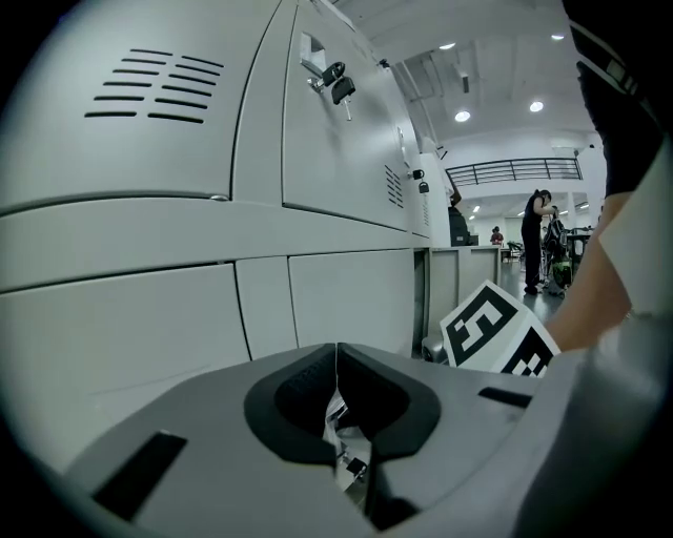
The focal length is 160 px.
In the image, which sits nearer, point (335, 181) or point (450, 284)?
point (335, 181)

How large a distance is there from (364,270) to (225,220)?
0.130 meters

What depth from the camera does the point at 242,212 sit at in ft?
0.242

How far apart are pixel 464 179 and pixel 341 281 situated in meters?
7.601

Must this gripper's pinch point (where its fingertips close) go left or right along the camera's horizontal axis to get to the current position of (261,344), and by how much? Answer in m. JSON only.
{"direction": "left", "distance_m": 0.050}

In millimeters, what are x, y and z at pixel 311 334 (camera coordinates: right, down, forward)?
(-18, 49, 109)

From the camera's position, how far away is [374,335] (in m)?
0.181

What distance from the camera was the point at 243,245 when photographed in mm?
75

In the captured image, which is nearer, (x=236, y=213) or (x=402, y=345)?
(x=236, y=213)

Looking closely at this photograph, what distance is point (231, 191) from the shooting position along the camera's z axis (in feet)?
0.225

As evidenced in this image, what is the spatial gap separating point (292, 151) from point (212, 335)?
0.403 feet

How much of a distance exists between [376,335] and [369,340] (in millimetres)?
18

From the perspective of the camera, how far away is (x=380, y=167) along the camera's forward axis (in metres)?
0.204

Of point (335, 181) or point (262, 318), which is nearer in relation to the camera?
point (262, 318)

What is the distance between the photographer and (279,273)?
9.1 cm

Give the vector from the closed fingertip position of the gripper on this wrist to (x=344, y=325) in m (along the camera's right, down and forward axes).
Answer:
(-0.001, -0.001, 0.029)

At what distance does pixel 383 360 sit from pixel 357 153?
0.654ft

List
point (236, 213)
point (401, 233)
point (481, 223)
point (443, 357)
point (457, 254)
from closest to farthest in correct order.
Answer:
point (236, 213)
point (443, 357)
point (401, 233)
point (457, 254)
point (481, 223)

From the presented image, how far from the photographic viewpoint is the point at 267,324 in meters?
0.084

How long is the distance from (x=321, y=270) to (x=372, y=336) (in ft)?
0.376

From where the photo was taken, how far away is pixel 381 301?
196 millimetres

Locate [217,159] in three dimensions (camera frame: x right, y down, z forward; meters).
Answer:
(-0.060, -0.055, 0.060)

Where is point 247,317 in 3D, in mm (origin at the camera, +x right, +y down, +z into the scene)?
(-47, 27, 76)

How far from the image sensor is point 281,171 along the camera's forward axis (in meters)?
0.090

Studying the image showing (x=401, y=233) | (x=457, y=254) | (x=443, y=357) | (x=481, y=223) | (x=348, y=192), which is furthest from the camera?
(x=481, y=223)

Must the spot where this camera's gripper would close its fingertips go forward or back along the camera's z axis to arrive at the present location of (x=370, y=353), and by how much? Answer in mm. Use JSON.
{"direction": "back", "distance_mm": 21}

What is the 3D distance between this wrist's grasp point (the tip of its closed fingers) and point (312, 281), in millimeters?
50
